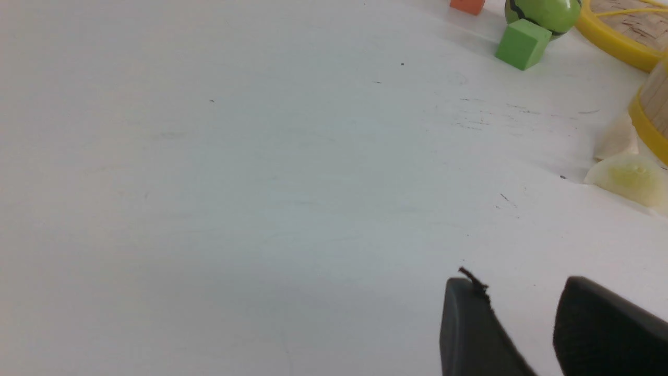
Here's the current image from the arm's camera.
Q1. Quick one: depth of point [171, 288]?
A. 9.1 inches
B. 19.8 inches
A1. A

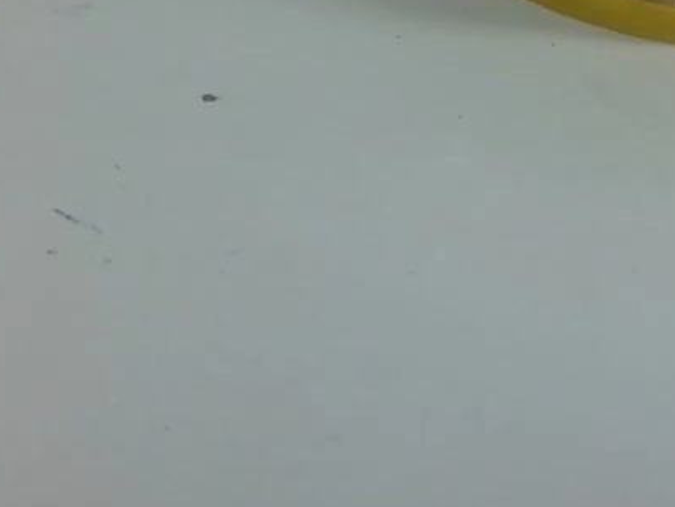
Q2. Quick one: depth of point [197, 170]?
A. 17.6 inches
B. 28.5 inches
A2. A

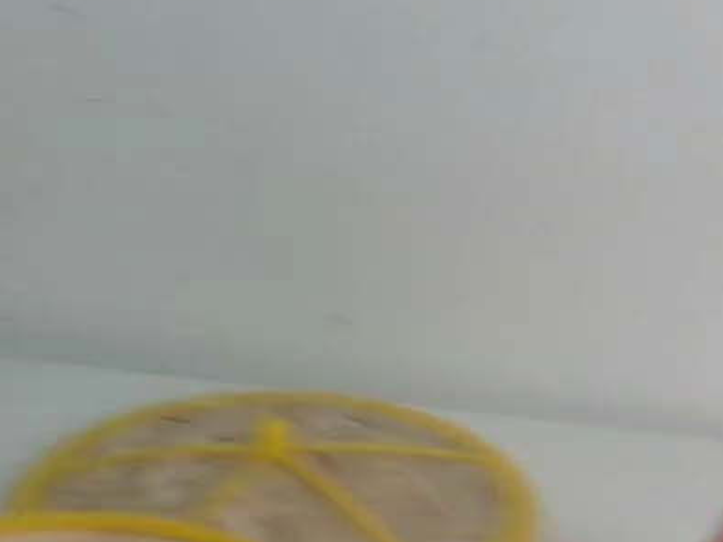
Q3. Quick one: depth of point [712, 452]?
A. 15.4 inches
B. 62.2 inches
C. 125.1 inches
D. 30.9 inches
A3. D

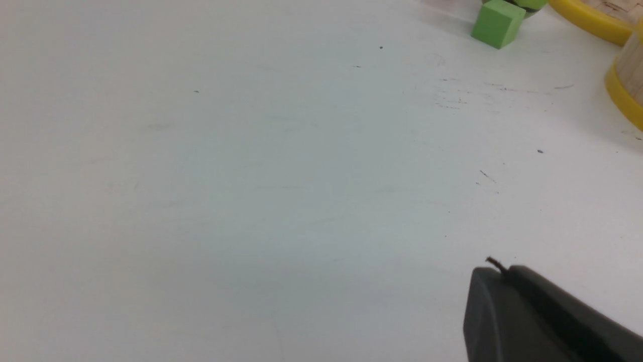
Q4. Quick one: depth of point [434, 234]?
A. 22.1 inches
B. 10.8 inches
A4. B

